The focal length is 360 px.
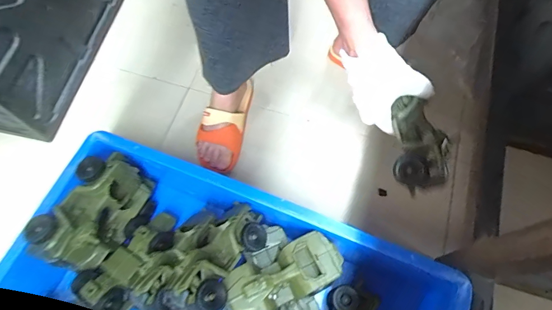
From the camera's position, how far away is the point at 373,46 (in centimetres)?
45.1

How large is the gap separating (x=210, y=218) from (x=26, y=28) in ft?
1.571

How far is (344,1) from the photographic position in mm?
415

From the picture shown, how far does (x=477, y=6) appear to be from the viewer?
820 millimetres

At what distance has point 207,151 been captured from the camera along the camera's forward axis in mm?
721

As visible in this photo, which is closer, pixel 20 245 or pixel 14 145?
pixel 20 245

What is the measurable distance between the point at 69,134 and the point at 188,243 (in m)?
0.469

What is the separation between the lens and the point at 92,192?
1.832 ft

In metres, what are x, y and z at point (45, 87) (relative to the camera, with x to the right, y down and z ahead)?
(-0.463, -0.135, 0.721)

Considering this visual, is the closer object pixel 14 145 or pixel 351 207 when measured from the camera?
pixel 351 207

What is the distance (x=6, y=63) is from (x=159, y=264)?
44.0 cm

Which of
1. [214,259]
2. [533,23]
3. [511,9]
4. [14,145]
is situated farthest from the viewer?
[14,145]

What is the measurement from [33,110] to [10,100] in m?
0.059

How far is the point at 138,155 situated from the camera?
24.08 inches

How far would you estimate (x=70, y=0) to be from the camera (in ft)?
2.420

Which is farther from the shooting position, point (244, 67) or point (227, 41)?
point (244, 67)

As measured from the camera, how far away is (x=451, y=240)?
2.199 feet

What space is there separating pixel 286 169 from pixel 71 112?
506 mm

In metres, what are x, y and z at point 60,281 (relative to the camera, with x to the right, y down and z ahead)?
(-0.382, 0.224, 0.636)

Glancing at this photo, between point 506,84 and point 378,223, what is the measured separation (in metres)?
0.331

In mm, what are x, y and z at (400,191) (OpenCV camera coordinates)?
(248, 73, 718)

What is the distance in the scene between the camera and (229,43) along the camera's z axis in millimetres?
566

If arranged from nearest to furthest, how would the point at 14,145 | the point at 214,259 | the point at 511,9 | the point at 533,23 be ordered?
1. the point at 214,259
2. the point at 533,23
3. the point at 511,9
4. the point at 14,145
